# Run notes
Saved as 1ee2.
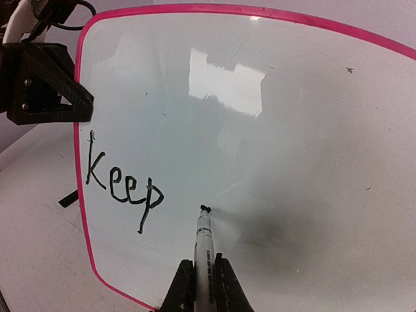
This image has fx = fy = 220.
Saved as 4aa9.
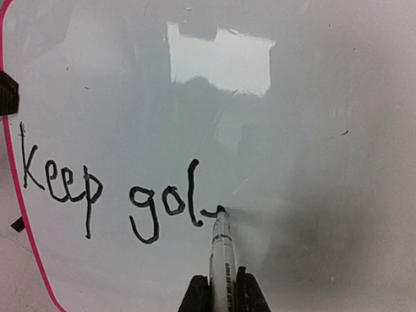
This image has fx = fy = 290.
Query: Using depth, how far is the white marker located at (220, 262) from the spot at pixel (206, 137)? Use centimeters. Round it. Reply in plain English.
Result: approx 6 cm
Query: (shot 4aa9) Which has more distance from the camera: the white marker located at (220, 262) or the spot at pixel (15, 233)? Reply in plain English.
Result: I'd go with the spot at pixel (15, 233).
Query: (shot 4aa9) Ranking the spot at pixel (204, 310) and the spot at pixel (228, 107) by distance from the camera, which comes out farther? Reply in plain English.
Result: My answer is the spot at pixel (228, 107).
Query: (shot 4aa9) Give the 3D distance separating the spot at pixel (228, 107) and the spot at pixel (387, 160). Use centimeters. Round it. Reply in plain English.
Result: About 8 cm apart.
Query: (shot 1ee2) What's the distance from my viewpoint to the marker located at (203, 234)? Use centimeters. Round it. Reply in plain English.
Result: That's 11 cm.
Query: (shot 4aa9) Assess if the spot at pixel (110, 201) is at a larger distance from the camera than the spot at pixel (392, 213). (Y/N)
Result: Y
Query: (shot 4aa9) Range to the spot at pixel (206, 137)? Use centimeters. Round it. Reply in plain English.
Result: About 14 cm.
